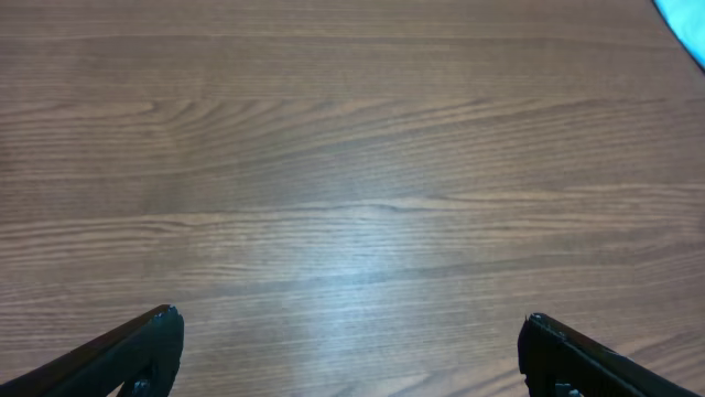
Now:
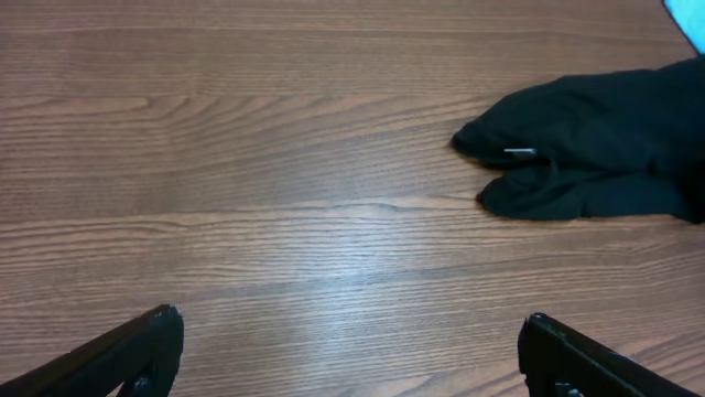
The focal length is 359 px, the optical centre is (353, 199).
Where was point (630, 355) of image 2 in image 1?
[628, 355]
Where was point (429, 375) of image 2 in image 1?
[428, 373]
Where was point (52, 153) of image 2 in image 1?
[61, 156]
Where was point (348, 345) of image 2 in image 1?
[349, 343]
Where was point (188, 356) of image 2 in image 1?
[193, 353]
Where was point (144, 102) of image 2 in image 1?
[150, 106]
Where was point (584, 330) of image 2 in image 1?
[582, 329]
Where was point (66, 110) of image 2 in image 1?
[75, 114]
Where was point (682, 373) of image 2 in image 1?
[678, 372]
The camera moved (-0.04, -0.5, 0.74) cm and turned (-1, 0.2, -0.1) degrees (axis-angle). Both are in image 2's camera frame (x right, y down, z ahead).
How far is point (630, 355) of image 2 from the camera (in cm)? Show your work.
In image 1: (628, 355)
Lens distortion: small
Without the rotation = (628, 355) rotated by (1, -0.2, 0.1) degrees = (624, 348)
Shift in y = 348 - 355 = -7 px, too small to triangulate
Depth ≈ 33.8 cm
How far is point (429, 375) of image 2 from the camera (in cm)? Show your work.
In image 1: (428, 373)
Lens distortion: small
Without the rotation = (428, 373) rotated by (1, -0.2, 0.1) degrees = (426, 365)
Shift in y = 365 - 375 = -10 px
Pixels from centre = 365 - 199 = 166 px
Depth = (focal length · move down - pixels from centre · move ahead) / shift = (359 · (-0.5) - 166 · 0.74) / (-10) = (-179.5 - 122.84) / (-10) = -302.34 / (-10) = 30.2 cm
